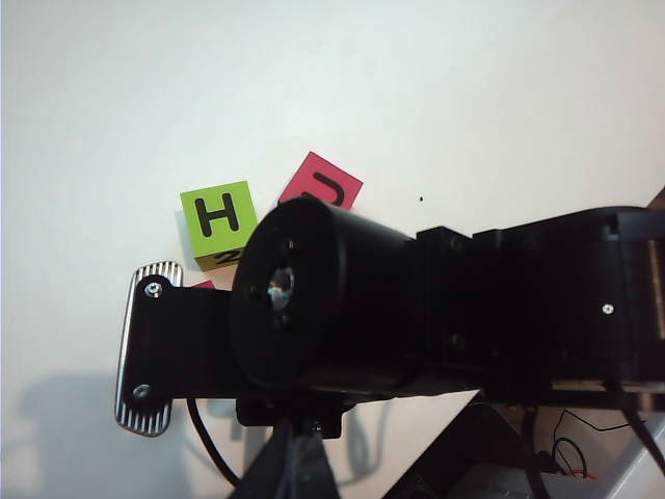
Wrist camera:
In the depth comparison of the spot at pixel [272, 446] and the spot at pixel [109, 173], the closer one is the spot at pixel [272, 446].
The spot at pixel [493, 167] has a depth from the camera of 0.458 m.
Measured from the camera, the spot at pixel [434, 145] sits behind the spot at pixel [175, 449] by 0.103 m.
